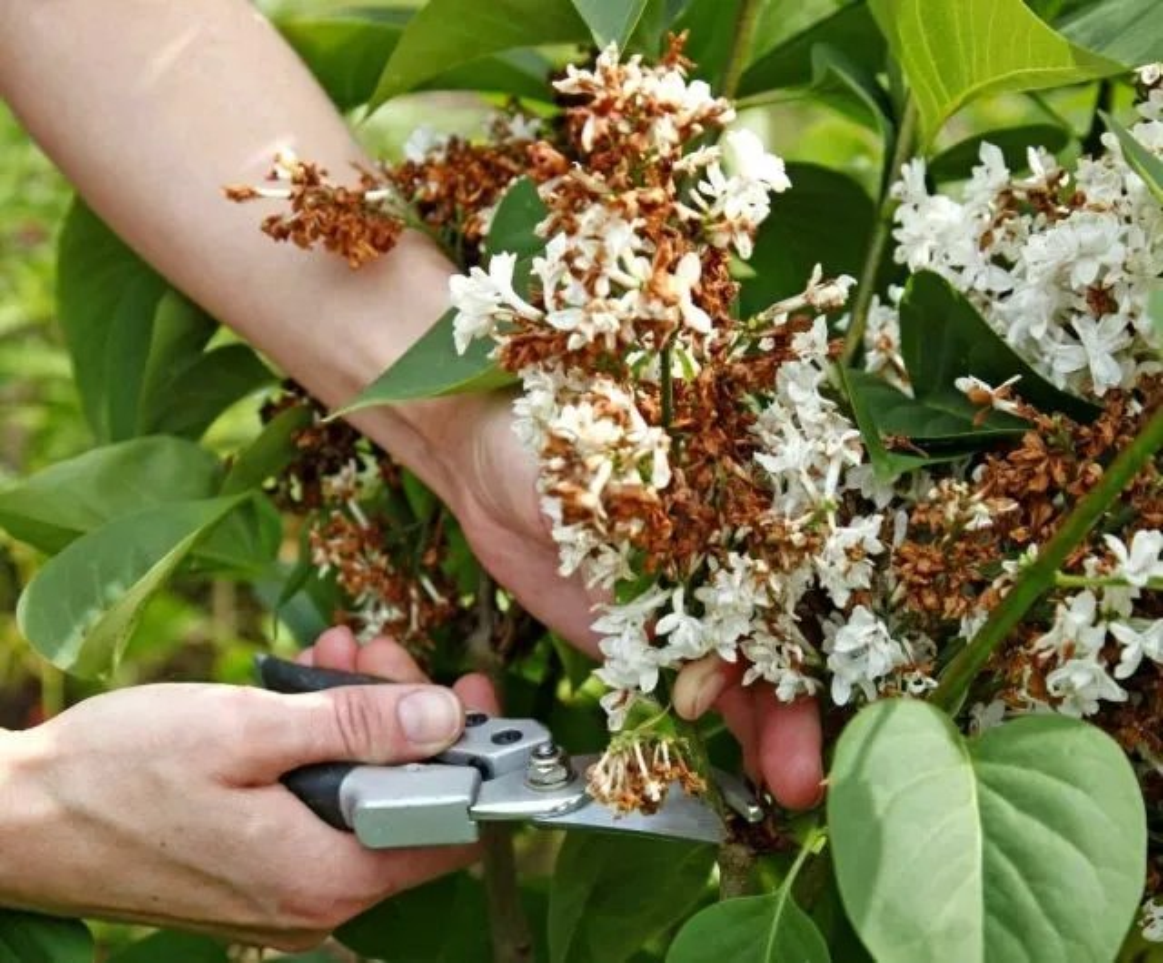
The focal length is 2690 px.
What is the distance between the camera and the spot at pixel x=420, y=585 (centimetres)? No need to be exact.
86
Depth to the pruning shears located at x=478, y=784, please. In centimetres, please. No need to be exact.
77
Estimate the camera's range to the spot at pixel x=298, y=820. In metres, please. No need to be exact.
0.79
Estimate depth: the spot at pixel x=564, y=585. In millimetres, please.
820
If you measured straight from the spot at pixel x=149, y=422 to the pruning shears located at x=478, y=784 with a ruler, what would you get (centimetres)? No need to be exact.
23
